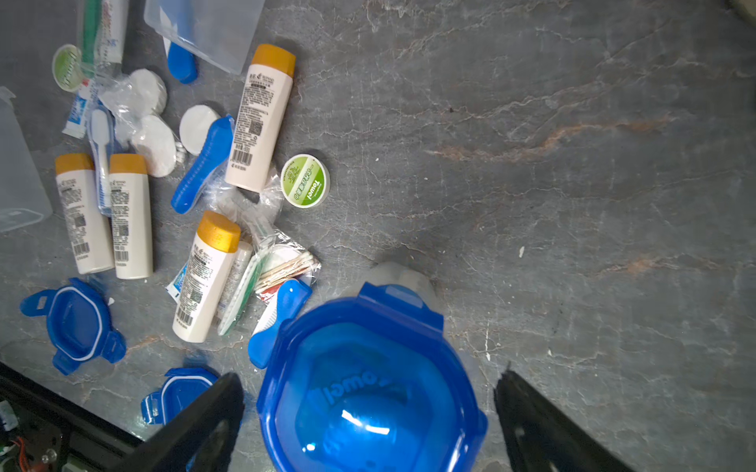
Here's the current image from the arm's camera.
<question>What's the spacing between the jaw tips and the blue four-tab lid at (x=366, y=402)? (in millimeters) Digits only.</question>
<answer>7</answer>
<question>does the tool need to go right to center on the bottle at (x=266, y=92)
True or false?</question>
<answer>false</answer>
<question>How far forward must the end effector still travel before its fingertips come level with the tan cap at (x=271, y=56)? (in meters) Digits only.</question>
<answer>0.205</answer>
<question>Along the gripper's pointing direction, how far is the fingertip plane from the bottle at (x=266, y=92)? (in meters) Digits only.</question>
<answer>0.193</answer>
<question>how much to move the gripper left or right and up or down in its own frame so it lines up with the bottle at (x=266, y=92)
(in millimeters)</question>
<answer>left by 92 / up by 89</answer>
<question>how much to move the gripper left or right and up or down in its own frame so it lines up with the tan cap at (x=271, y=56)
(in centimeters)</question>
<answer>left by 8.8 / up by 11.5</answer>
